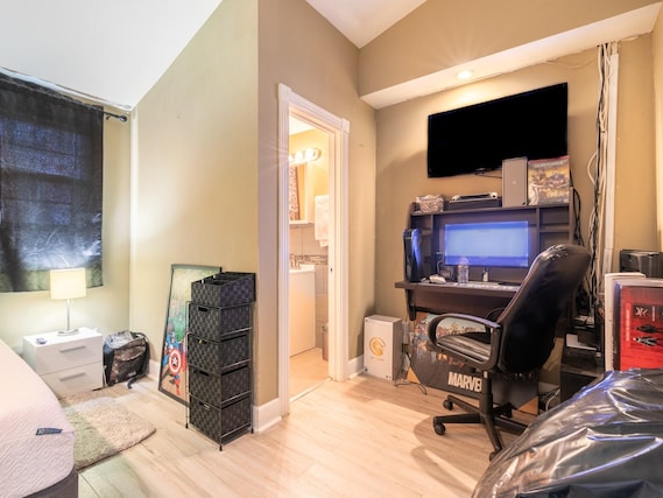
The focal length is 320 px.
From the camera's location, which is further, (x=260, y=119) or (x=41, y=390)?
(x=260, y=119)

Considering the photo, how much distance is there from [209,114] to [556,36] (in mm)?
2444

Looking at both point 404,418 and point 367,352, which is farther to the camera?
point 367,352

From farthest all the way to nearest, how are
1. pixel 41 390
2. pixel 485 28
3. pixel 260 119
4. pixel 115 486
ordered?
pixel 485 28 > pixel 260 119 > pixel 115 486 > pixel 41 390

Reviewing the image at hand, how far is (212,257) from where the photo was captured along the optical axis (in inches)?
91.4

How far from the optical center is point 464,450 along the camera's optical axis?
1.88m

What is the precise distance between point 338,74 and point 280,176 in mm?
1235

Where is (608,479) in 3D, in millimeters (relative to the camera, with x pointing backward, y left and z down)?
(-481, -396, 331)

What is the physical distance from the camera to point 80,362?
7.94ft

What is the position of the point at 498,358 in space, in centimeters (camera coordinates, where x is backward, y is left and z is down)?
(-171, -86, 57)

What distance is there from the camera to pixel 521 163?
2.43 metres

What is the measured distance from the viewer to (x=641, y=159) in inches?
87.4

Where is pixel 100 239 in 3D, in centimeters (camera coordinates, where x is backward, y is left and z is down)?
(-287, 216, -9)

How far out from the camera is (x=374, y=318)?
302 cm

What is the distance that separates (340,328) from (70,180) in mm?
2694

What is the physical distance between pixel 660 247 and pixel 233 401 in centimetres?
282

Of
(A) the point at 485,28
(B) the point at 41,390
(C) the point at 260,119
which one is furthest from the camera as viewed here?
(A) the point at 485,28

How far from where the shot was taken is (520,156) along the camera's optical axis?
2504 mm

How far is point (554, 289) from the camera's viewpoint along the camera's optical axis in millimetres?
1647

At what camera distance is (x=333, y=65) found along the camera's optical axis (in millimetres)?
2709

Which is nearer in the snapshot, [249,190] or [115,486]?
[115,486]

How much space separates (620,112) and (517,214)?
2.90ft

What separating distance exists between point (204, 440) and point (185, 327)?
83 cm
